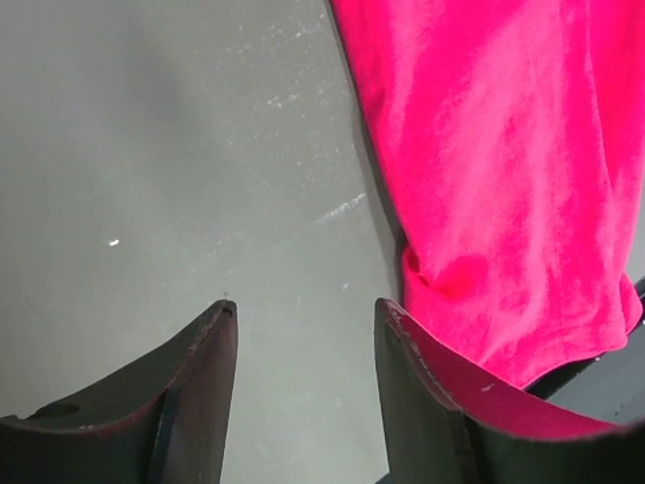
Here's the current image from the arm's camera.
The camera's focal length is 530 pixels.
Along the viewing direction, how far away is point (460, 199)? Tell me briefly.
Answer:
The range from the camera to point (460, 199) is 27.9cm.
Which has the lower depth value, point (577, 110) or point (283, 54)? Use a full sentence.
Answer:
For point (577, 110) versus point (283, 54), closer to the camera is point (283, 54).
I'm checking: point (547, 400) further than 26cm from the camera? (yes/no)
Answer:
Yes
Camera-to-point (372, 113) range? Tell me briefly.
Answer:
The camera is separated from point (372, 113) by 24.5cm.
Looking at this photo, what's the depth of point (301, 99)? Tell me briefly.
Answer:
The camera's distance to point (301, 99) comes out to 23.6cm.
